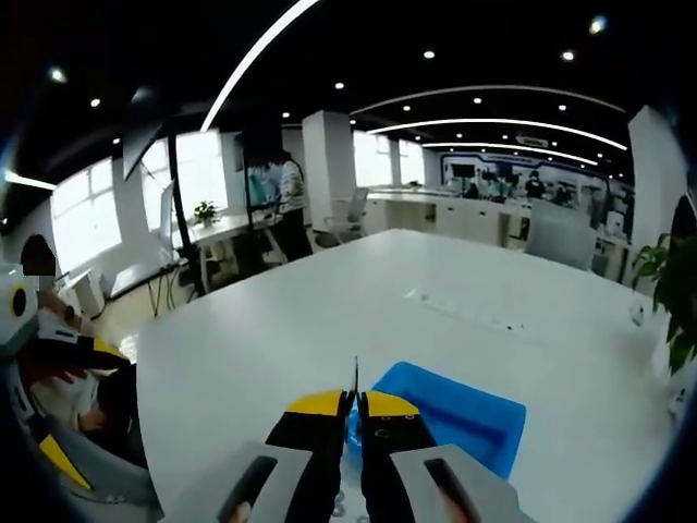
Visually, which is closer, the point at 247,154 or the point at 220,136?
the point at 247,154

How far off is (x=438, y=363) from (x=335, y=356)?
0.16 metres

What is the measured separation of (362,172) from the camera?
4.19m

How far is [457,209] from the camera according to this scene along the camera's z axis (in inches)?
83.57

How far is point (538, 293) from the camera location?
17.45 inches

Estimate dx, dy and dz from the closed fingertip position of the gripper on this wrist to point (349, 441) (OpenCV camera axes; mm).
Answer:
(-7, 104, 63)

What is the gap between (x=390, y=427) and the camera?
6.6 cm

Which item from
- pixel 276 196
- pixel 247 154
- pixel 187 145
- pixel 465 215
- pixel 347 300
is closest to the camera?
pixel 347 300

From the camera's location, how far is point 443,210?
2245 millimetres

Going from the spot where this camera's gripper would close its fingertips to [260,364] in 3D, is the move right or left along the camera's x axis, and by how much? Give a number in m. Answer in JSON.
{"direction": "left", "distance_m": 0.149}

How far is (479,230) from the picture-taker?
2.02 m

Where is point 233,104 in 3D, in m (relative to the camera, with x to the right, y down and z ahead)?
(-1.779, -2.597, 2.387)

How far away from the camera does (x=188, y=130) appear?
8.533 feet

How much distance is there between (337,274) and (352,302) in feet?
0.56

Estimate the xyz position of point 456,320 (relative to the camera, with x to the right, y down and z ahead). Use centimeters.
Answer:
(19.8, 8.3, 39.7)

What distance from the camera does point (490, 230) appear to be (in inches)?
75.87

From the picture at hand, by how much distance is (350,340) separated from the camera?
14.91 inches

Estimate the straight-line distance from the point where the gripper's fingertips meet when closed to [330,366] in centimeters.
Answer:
21.3

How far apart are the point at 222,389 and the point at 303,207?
6.330 feet

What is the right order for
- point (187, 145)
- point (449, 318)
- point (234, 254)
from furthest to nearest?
1. point (187, 145)
2. point (234, 254)
3. point (449, 318)

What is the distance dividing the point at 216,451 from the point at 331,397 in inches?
9.28

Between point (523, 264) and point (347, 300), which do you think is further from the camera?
point (523, 264)

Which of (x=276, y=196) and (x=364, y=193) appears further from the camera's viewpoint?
(x=364, y=193)

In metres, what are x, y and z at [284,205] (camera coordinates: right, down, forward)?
(-0.566, -0.601, 1.819)

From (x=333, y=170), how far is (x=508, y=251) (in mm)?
2984

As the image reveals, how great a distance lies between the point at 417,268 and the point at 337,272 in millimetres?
233

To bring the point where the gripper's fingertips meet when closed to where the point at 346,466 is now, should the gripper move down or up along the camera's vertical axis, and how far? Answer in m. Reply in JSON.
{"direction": "down", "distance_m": 0.133}
